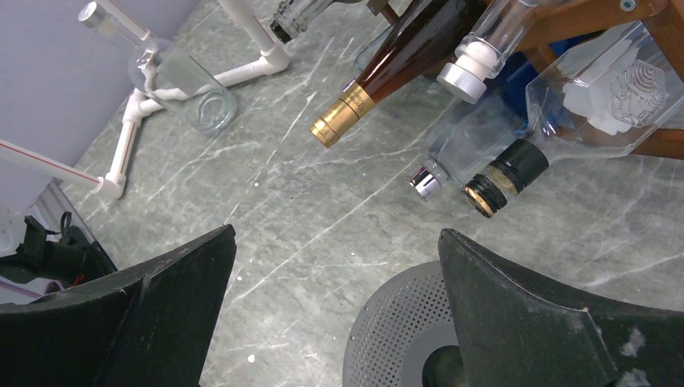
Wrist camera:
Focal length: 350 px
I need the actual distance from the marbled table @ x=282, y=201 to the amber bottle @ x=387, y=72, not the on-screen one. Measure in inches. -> ~10.2 inches
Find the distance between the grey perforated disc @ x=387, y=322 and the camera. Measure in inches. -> ~12.6 inches
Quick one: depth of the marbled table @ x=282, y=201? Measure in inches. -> ~20.0 inches
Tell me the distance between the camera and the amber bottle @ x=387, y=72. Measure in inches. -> ~12.6 inches
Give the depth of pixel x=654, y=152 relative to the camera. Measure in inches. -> ~9.3 inches
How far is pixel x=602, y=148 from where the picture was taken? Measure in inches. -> ~8.9 inches
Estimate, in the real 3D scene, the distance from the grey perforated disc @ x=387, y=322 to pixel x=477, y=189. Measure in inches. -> ~6.1 inches
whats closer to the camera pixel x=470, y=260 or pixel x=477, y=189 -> pixel x=470, y=260
